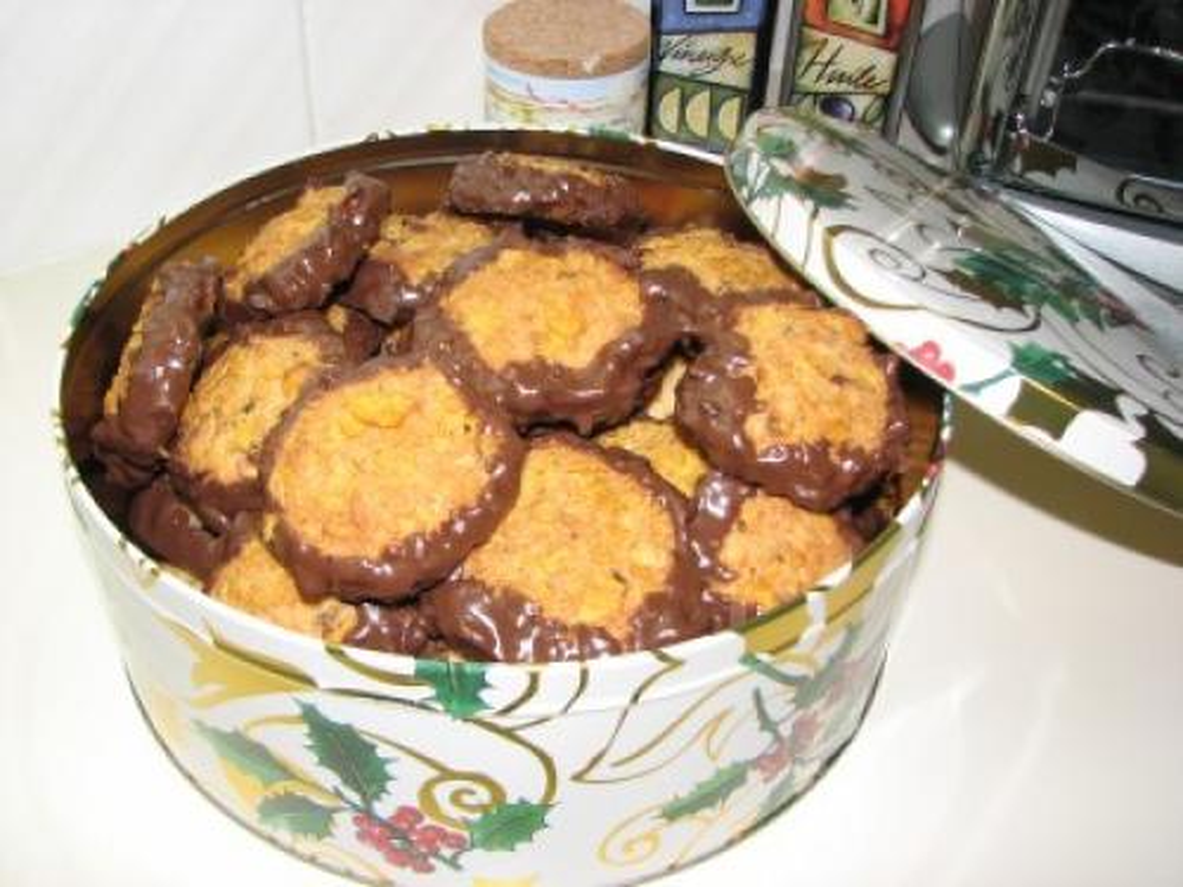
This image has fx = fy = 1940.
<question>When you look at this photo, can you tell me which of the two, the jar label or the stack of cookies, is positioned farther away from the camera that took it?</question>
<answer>the jar label</answer>
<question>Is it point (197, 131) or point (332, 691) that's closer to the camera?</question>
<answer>point (332, 691)</answer>
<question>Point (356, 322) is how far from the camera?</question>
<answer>539 millimeters</answer>
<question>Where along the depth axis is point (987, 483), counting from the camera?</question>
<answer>600 millimeters</answer>
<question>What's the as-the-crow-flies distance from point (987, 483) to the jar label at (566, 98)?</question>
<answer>194 millimeters</answer>
